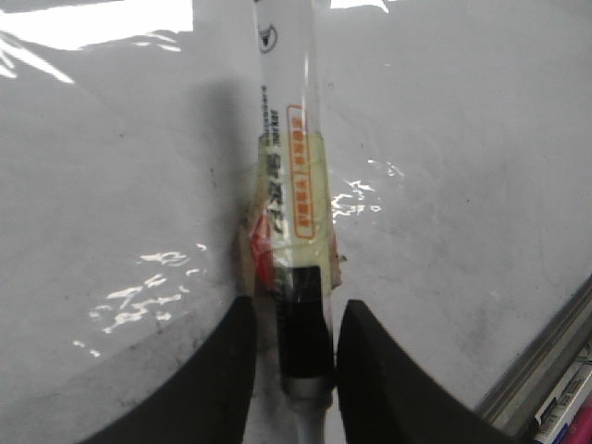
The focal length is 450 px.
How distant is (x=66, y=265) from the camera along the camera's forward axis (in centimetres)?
11.0

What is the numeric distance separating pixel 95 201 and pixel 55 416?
0.050m

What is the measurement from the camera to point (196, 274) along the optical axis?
0.417 feet

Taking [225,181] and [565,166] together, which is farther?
[565,166]

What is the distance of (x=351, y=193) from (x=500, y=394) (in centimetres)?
10.5

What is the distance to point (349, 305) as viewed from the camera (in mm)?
109

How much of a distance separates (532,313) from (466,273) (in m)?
0.049

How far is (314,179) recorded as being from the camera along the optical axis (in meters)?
0.104

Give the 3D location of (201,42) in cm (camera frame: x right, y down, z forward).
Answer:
(-3.0, -5.0, 14.3)

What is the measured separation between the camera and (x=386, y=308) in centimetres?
16.5

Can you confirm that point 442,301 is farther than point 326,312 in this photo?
Yes

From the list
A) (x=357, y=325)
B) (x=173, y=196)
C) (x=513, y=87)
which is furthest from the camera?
(x=513, y=87)

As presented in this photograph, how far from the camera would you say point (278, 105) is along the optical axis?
0.105 meters

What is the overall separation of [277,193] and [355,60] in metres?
0.101

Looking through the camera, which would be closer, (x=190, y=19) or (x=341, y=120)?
(x=190, y=19)

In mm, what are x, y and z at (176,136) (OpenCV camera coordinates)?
(-35, -19, 132)

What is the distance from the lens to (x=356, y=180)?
0.557 feet

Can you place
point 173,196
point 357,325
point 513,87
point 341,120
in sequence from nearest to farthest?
1. point 357,325
2. point 173,196
3. point 341,120
4. point 513,87

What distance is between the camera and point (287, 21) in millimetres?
108

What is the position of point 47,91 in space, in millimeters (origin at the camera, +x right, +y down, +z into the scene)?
(-62, -28, 115)

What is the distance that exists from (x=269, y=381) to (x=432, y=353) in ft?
0.237

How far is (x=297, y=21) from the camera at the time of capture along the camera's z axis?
11.0 centimetres
